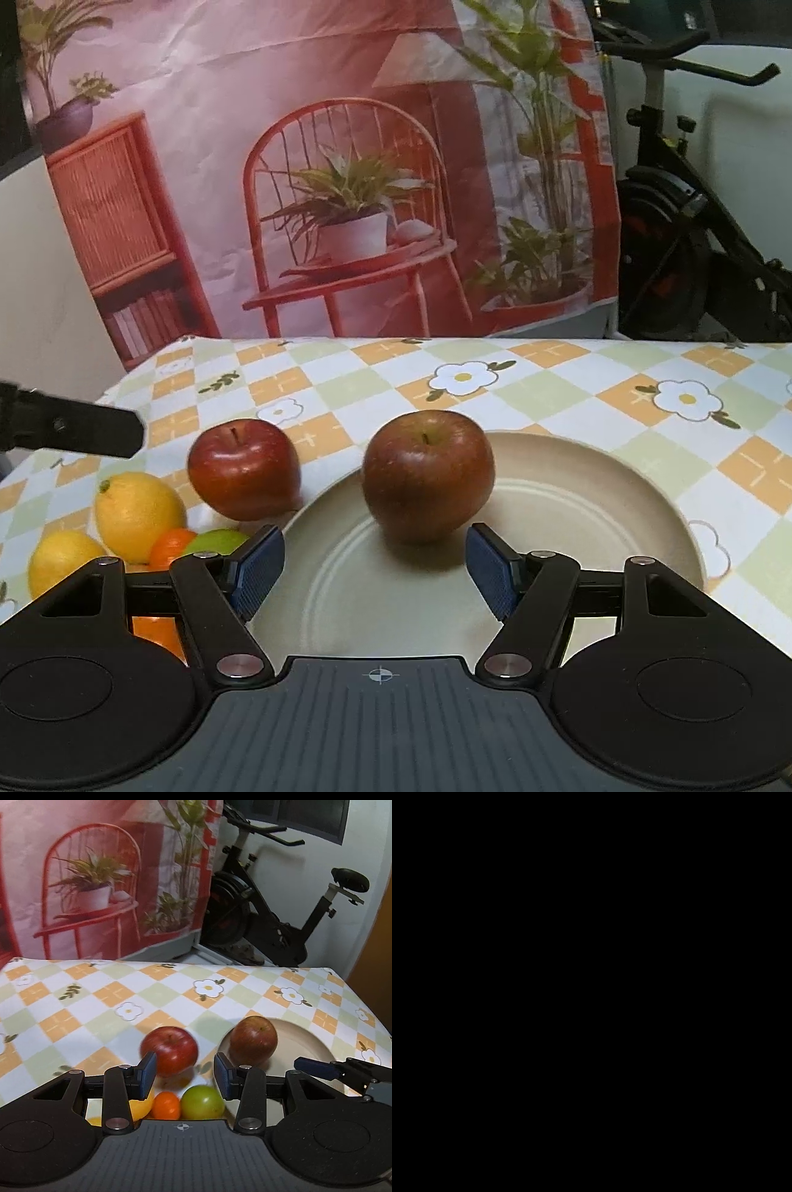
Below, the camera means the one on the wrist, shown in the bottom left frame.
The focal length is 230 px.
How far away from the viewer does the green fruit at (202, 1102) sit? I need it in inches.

8.0 inches

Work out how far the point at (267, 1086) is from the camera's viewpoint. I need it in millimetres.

95 millimetres

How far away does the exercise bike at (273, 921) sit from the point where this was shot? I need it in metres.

1.077 metres

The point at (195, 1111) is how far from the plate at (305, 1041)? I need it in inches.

8.6 inches

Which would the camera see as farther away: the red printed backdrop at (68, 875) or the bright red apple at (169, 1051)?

The red printed backdrop

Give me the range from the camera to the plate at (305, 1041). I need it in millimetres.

325 millimetres

